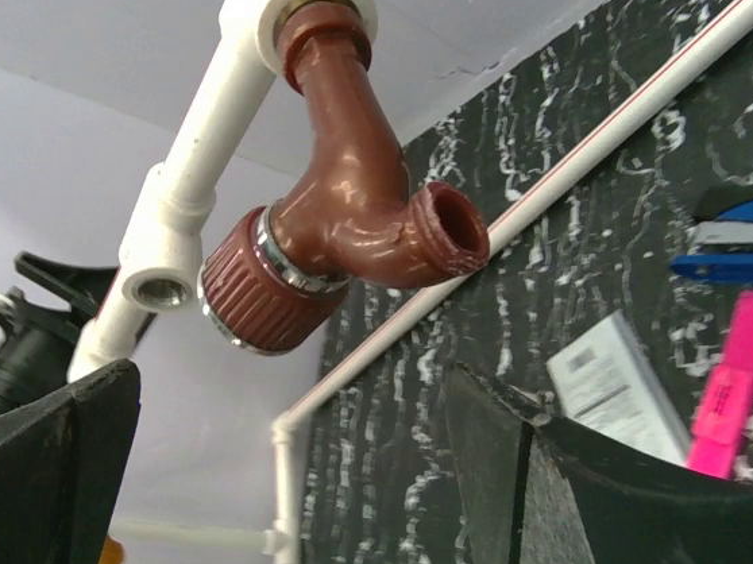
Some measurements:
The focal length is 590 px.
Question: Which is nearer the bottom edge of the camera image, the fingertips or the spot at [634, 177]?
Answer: the fingertips

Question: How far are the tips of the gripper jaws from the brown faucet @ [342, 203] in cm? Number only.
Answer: 4.5

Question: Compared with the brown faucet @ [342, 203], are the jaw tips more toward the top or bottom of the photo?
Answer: bottom

